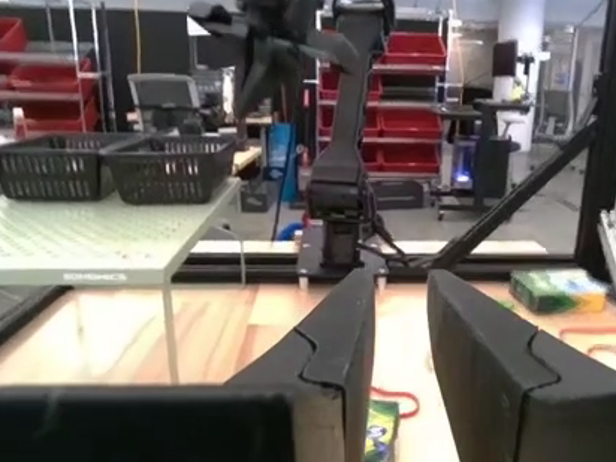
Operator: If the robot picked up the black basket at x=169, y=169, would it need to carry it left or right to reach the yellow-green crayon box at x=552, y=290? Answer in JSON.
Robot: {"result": "right"}
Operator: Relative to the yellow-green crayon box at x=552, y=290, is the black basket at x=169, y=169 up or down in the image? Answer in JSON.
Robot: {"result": "up"}
